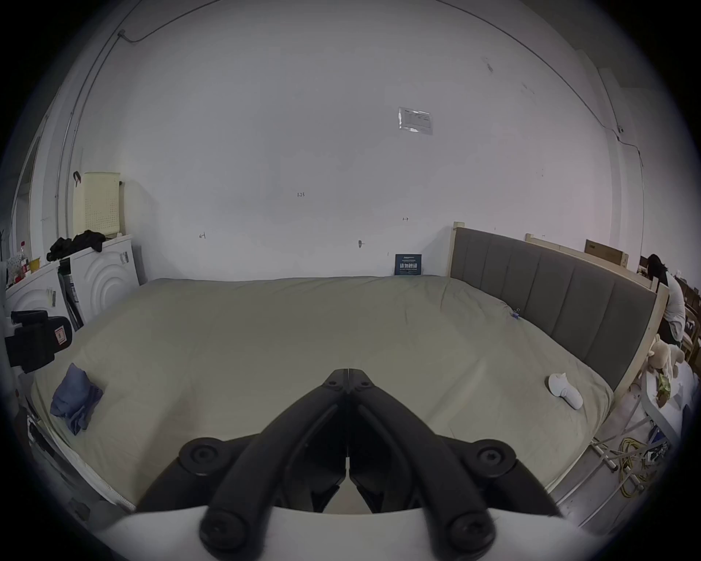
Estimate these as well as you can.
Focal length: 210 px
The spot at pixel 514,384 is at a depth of 36.9cm.
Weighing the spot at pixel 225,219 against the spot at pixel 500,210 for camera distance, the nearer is the spot at pixel 225,219.
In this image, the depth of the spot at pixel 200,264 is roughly 110.2cm.
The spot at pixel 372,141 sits 100.7cm from the camera.
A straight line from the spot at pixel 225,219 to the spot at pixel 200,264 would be 34.1cm long.
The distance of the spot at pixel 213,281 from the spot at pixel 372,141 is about 123.0cm.
